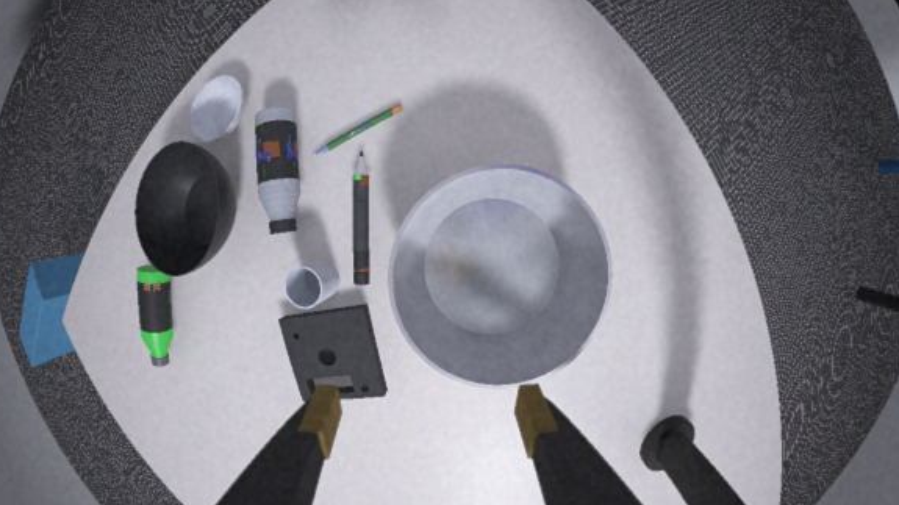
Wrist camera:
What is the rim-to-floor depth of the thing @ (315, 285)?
Approximately 0.05m

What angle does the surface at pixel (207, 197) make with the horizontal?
Approximately 0°

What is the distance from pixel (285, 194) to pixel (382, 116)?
Approximately 0.13m

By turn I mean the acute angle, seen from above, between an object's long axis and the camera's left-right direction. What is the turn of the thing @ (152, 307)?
Approximately 81°

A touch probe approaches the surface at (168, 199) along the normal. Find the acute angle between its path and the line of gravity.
Approximately 61°

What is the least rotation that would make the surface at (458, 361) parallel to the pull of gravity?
Approximately 7°

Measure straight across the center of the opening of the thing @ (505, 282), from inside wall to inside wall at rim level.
Approximately 0.18m

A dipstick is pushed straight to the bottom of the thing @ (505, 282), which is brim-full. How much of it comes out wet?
Approximately 0.09m

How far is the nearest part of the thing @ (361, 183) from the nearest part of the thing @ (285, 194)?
Approximately 0.06m

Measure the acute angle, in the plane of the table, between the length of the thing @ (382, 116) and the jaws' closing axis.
Approximately 26°

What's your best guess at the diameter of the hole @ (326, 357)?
Approximately 0.02m

